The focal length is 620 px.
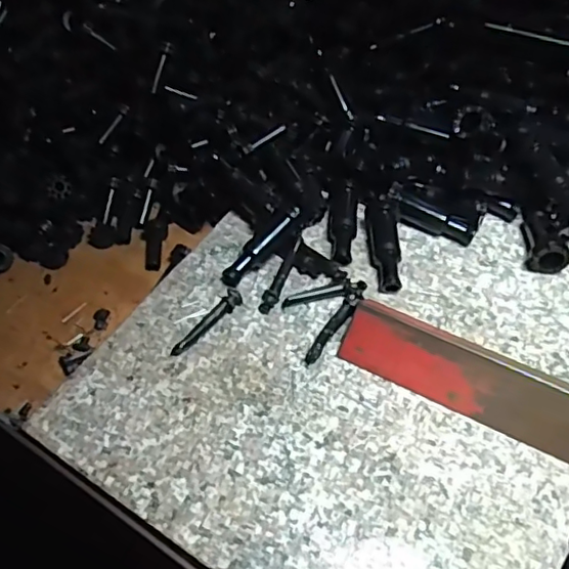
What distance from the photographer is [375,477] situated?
1.102 feet

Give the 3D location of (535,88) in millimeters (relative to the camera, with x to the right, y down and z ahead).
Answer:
(192, -151, 490)

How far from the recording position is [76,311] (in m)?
0.42

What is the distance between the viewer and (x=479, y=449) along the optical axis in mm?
350

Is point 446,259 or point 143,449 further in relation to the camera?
point 446,259

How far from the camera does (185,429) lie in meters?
0.35

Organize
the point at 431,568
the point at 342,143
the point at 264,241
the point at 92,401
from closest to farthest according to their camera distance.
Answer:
1. the point at 431,568
2. the point at 92,401
3. the point at 264,241
4. the point at 342,143

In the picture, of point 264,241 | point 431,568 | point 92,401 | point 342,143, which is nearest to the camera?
point 431,568

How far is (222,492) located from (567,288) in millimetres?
266

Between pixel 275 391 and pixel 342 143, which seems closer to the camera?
pixel 275 391

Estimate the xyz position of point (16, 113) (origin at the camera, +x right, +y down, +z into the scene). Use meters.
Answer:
(-0.203, -0.130, 0.454)

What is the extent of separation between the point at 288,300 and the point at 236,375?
64mm

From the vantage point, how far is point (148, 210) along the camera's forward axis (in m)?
0.48

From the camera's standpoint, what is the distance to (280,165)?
46.1 centimetres

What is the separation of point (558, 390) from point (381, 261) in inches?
5.24

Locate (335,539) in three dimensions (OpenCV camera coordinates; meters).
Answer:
(0.025, 0.128, 0.314)

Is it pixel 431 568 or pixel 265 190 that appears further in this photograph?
pixel 265 190

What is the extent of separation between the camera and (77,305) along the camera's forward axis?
1.402ft

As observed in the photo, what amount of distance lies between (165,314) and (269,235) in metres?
0.09

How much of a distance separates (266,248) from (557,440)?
20.6cm

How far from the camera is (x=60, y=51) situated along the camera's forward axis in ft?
1.54

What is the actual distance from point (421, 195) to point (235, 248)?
0.14 m

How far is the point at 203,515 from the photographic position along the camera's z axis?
0.32 metres
